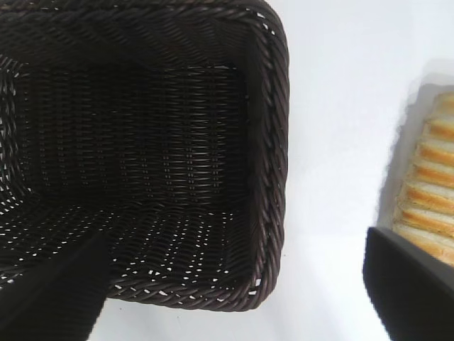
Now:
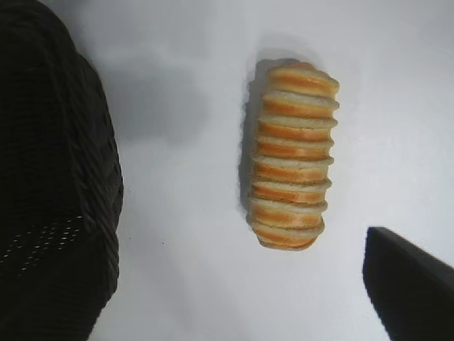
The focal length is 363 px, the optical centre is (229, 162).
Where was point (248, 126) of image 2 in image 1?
[400, 150]
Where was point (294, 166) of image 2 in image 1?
out of view
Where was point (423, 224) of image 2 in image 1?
out of view
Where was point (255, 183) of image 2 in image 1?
[409, 210]
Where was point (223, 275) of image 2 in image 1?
[345, 302]
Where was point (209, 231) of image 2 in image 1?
[338, 253]
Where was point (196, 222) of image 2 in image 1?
[326, 241]
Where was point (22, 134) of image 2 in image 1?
[173, 128]
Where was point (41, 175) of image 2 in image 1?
[183, 169]
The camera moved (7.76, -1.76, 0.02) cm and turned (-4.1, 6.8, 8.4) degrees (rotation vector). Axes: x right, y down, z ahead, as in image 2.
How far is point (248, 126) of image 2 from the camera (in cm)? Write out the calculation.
In image 1: (400, 150)
Lens distortion: small
Corrected for the turn = (400, 150) rotated by (4.1, -6.8, -8.4) degrees = (346, 104)
Parallax in x = 346 - 248 = 98 px
Pixels from centre = 346 - 229 = 117 px
Depth = (focal length * move right - pixels from centre * move ahead) / parallax = (363 * 7.76 - 117 * 0.02) / 98 = (2816.88 - 2.34) / 98 = 2814.54 / 98 = 28.7 cm
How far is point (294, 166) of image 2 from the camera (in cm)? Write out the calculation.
In image 1: out of view, so can't triangulate
Estimated depth: about 25.6 cm
